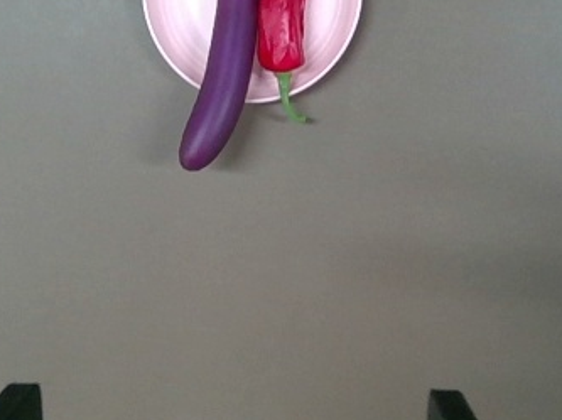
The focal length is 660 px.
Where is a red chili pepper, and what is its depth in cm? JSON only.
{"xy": [281, 22], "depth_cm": 56.5}
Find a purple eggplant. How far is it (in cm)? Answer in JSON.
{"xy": [221, 98], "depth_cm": 55.6}
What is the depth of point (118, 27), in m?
0.622
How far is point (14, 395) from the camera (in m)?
0.142
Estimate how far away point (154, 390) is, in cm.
68.7
